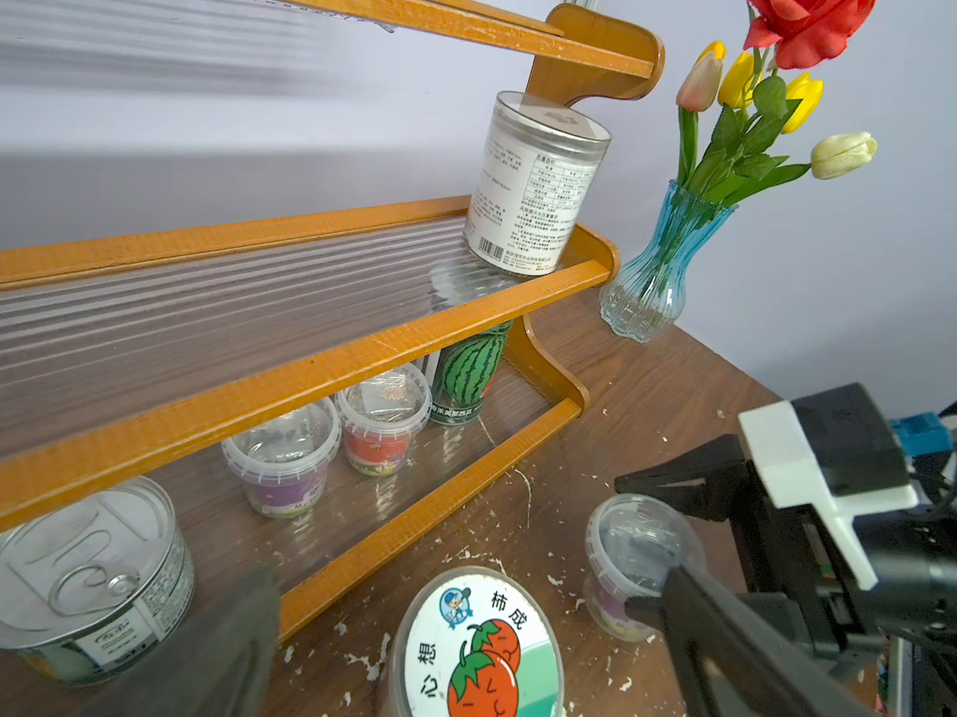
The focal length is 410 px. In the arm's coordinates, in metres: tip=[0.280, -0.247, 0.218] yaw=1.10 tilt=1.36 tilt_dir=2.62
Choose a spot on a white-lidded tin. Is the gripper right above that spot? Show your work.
White-lidded tin: at (534, 188)
Spot straight below the gripper: (432, 655)
Error right in the picture ≈ 0.044 m
Error up in the picture ≈ 0.238 m
Picture right, in the arm's axes = (cos(yaw), sin(yaw)) = (cos(1.10), sin(1.10)) = (0.454, 0.891)
Picture up, in the arm's axes = (-sin(yaw), cos(yaw)) = (-0.891, 0.454)
Move = error right × picture right + error up × picture up = 0.044 × (0.454, 0.891) + 0.238 × (-0.891, 0.454) = (-0.192, 0.147) m
Target = tip + move = (0.280, -0.247) + (-0.192, 0.147) = (0.088, -0.100) m
Length of the move = √((-0.192)² + 0.147²) = 0.242 m
Lined up (within 0.02 m)? 0.242 ≥ 0.02, so no
